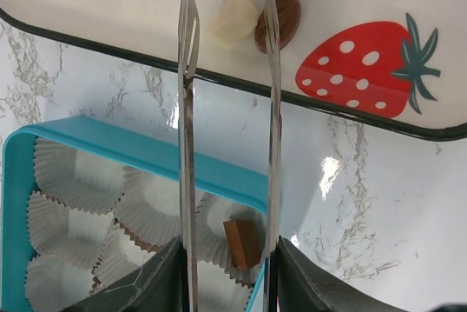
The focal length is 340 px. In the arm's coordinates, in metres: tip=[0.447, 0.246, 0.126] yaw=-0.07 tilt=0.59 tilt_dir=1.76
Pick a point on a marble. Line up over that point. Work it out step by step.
Marble: at (404, 216)
Spot straight below the gripper: (245, 206)
Error right in the image ≈ 0.107 m
Error up in the image ≈ -0.021 m
Image right, in the arm's axes = (cos(yaw), sin(yaw)) = (cos(-0.07), sin(-0.07)) = (0.998, -0.070)
Image up, in the arm's axes = (-sin(yaw), cos(yaw)) = (0.070, 0.998)
Move = error right × image right + error up × image up = 0.107 × (0.998, -0.070) + (-0.021) × (0.070, 0.998) = (0.105, -0.028) m
New position = tip + move = (0.447, 0.246) + (0.105, -0.028) = (0.552, 0.218) m
Distance to move = √(0.105² + (-0.028)²) = 0.109 m
Lined up already (within 0.02 m)? 0.109 ≥ 0.02, so no
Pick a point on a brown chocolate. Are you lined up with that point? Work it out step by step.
Brown chocolate: at (241, 236)
Spot straight below the gripper: (245, 206)
Error right in the image ≈ -0.008 m
Error up in the image ≈ -0.033 m
Image right, in the arm's axes = (cos(yaw), sin(yaw)) = (cos(-0.07), sin(-0.07)) = (0.998, -0.070)
Image up, in the arm's axes = (-sin(yaw), cos(yaw)) = (0.070, 0.998)
Move = error right × image right + error up × image up = -0.008 × (0.998, -0.070) + (-0.033) × (0.070, 0.998) = (-0.010, -0.032) m
New position = tip + move = (0.447, 0.246) + (-0.010, -0.032) = (0.437, 0.214) m
Distance to move = √((-0.010)² + (-0.032)²) = 0.034 m
Lined up (within 0.02 m)? 0.034 ≥ 0.02, so no
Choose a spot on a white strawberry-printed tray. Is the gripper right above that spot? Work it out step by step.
White strawberry-printed tray: at (413, 62)
Spot straight below the gripper: (245, 206)
Error right in the image ≈ 0.097 m
Error up in the image ≈ 0.083 m
Image right, in the arm's axes = (cos(yaw), sin(yaw)) = (cos(-0.07), sin(-0.07)) = (0.998, -0.070)
Image up, in the arm's axes = (-sin(yaw), cos(yaw)) = (0.070, 0.998)
Move = error right × image right + error up × image up = 0.097 × (0.998, -0.070) + 0.083 × (0.070, 0.998) = (0.103, 0.076) m
New position = tip + move = (0.447, 0.246) + (0.103, 0.076) = (0.550, 0.322) m
Distance to move = √(0.103² + 0.076²) = 0.128 m
Lined up (within 0.02 m)? 0.128 ≥ 0.02, so no
